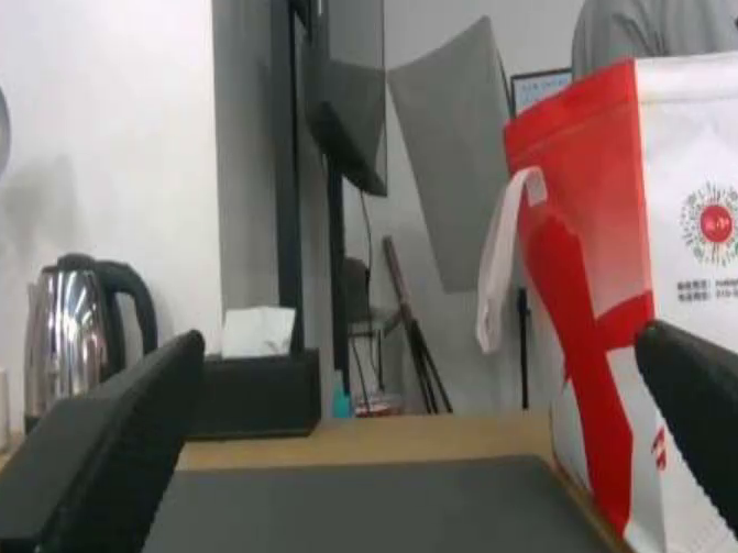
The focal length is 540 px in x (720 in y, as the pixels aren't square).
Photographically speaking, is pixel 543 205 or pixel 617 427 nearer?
pixel 617 427

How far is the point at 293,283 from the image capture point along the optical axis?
106.7cm

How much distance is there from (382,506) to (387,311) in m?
2.592

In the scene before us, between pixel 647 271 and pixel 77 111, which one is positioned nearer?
pixel 647 271

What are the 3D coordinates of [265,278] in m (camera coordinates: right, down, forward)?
(-0.218, 0.004, 1.151)

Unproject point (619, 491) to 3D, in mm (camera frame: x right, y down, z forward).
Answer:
(190, 122, 400)

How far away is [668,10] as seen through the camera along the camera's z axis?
106.4 cm

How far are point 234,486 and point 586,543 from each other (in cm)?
39.3

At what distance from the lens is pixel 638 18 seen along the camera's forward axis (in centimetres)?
109.9

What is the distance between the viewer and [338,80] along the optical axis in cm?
95.3

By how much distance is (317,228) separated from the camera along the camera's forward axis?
5.187ft

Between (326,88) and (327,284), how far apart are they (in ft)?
2.735

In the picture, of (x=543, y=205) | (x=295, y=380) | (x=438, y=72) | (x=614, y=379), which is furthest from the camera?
(x=438, y=72)

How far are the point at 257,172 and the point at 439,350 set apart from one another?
231.6cm

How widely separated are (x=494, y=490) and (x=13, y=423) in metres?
0.900

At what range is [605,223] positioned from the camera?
398 millimetres

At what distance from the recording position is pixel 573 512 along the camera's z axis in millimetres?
506

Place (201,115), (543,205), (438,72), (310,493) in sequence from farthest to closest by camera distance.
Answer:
(438,72)
(201,115)
(310,493)
(543,205)

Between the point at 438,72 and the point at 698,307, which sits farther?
the point at 438,72

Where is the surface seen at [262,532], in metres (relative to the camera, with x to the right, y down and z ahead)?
(-0.101, 0.184, 0.512)

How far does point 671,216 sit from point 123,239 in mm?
900

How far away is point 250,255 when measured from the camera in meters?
1.081

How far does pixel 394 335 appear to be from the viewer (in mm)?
3356
